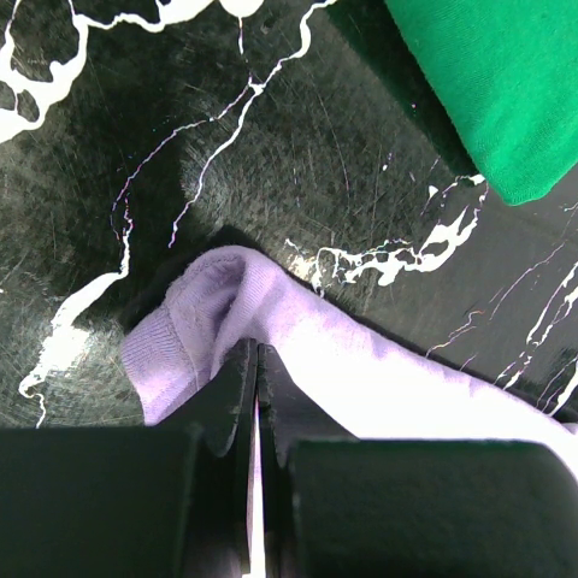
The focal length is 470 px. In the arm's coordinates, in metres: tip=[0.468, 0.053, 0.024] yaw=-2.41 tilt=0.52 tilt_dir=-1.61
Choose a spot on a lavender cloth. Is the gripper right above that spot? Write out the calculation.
Lavender cloth: pixel (387, 394)
Spot straight below the gripper: (246, 336)
Gap right in the picture ≈ 0.052 m
Gap up in the picture ≈ -0.032 m
Picture right, in the arm's axes = (cos(yaw), sin(yaw)) = (cos(-2.41), sin(-2.41)) = (-0.744, -0.668)
Picture up, in the arm's axes = (-sin(yaw), cos(yaw)) = (0.668, -0.744)
Move = gap right * picture right + gap up * picture up = 0.052 * (-0.744, -0.668) + (-0.032) * (0.668, -0.744) = (-0.060, -0.011) m
Goal = tip + move = (0.468, 0.053) + (-0.060, -0.011) = (0.408, 0.042) m
Distance to move = sqrt((-0.060)^2 + (-0.011)^2) = 0.061 m
Lined up (within 0.02 m)? 0.061 >= 0.02, so no
